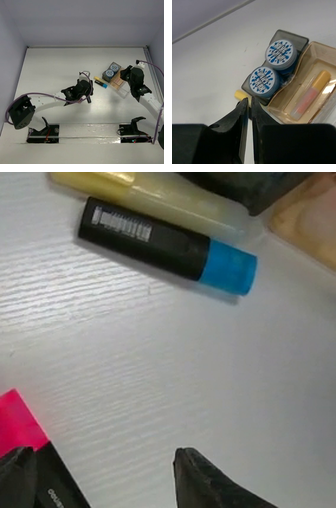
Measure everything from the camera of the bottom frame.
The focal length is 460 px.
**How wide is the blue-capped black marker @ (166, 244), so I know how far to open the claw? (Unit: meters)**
A grasp on the blue-capped black marker @ (166, 244) requires a jaw opening of about 0.025 m.

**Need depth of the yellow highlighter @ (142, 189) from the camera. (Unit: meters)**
The yellow highlighter @ (142, 189) has a depth from the camera of 0.252 m.

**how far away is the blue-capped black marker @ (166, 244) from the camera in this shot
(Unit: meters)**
The camera is separated from the blue-capped black marker @ (166, 244) by 0.252 m.

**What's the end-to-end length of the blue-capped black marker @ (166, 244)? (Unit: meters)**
Judging from the image, the blue-capped black marker @ (166, 244) is about 0.103 m long.

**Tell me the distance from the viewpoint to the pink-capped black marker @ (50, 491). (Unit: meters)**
The camera sees the pink-capped black marker @ (50, 491) at a depth of 0.225 m.

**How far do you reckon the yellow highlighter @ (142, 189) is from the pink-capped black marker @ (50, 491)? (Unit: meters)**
Straight-line distance, the yellow highlighter @ (142, 189) to the pink-capped black marker @ (50, 491): 0.169 m.

